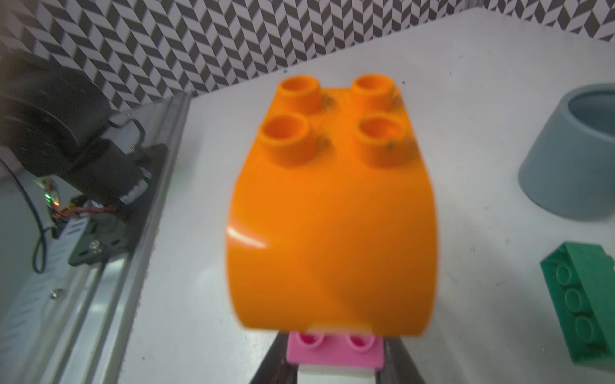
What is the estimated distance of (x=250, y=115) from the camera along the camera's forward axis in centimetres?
38.6

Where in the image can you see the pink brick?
(332, 350)

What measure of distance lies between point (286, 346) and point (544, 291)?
7.35 inches

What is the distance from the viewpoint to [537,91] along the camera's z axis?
10.99 inches

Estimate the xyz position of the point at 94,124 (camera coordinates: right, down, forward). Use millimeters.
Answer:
(-229, -67, 255)

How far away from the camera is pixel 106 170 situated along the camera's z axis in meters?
0.267

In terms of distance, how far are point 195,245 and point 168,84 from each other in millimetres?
444

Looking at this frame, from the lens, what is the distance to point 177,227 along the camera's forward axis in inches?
10.04

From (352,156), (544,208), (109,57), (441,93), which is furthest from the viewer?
(109,57)

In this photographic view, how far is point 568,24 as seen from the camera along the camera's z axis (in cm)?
36.5

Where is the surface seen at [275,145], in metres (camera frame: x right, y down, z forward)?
(-0.007, -0.009, 0.049)

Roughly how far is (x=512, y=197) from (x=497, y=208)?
0.065 feet

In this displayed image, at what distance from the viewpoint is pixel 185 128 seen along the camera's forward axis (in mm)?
403

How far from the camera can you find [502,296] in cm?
14.5

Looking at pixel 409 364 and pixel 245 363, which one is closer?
pixel 409 364

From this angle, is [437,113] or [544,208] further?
[437,113]

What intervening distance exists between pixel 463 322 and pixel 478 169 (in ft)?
0.486

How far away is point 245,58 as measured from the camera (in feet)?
1.712
